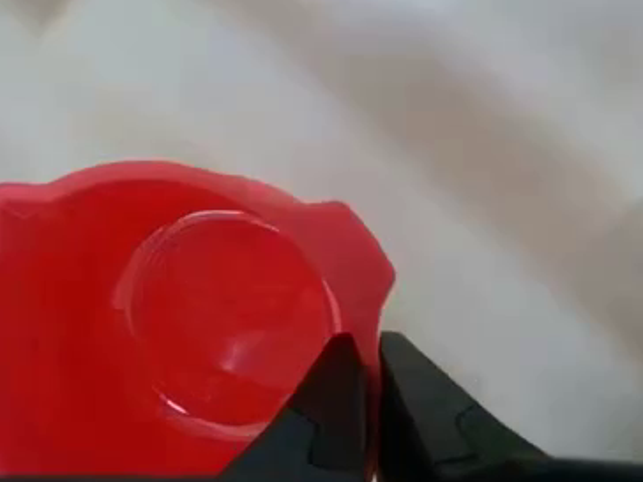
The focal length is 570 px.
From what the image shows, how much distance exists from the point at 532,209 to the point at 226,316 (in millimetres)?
101

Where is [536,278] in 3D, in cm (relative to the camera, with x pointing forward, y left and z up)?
(17.6, -6.5, -1.1)

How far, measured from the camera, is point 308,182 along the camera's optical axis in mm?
179

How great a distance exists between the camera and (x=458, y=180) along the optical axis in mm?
174

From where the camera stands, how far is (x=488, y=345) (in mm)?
181

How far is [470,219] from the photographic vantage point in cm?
17.5

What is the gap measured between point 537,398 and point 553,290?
3.5cm

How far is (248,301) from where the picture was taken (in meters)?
0.12

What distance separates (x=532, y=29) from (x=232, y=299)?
116 mm

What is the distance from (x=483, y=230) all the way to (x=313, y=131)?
0.195ft

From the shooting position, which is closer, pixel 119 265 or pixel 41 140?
pixel 119 265

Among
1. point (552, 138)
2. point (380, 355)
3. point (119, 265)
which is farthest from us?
point (552, 138)

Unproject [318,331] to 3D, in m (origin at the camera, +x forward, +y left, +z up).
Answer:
(0.121, 0.001, -0.019)

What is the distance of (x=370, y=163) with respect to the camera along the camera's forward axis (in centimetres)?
17.6

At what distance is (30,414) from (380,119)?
122 millimetres

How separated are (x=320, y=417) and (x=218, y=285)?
54mm

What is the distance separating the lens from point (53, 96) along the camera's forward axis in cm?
18.4

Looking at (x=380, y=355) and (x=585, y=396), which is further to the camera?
(x=585, y=396)

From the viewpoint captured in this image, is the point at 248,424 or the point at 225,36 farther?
the point at 225,36

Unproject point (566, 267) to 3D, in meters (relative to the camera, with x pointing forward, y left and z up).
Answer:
(0.174, -0.073, -0.008)

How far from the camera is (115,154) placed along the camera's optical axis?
18.4cm

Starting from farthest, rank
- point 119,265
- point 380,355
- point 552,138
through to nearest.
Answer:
point 552,138 > point 119,265 > point 380,355

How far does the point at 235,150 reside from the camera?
180 millimetres
